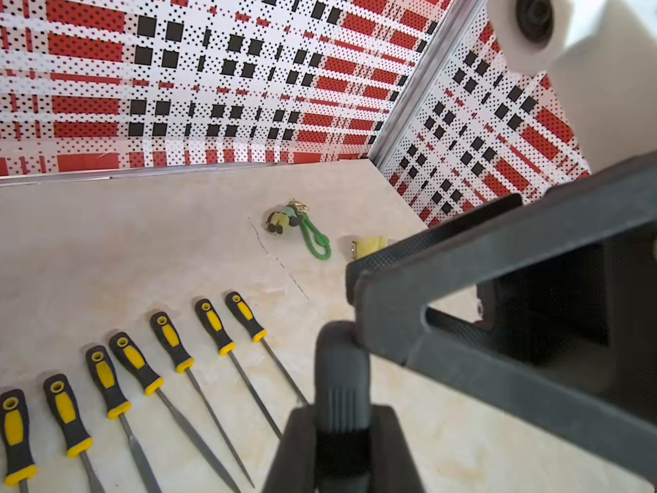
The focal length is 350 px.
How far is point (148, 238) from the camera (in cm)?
41.8
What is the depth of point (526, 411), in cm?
7.2
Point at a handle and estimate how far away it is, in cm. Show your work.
Position in the image: (62, 403)
Edge pixels: (53, 375), (81, 453)
Apparent span = sqrt((81 - 53)^2 + (453 - 375)^2) = 83 px
Actual span ≈ 6.1 cm
Distance from the camera = focal length * actual span / apparent span = 350 * 6.1 / 83 = 25.7 cm
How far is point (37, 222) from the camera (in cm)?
37.1
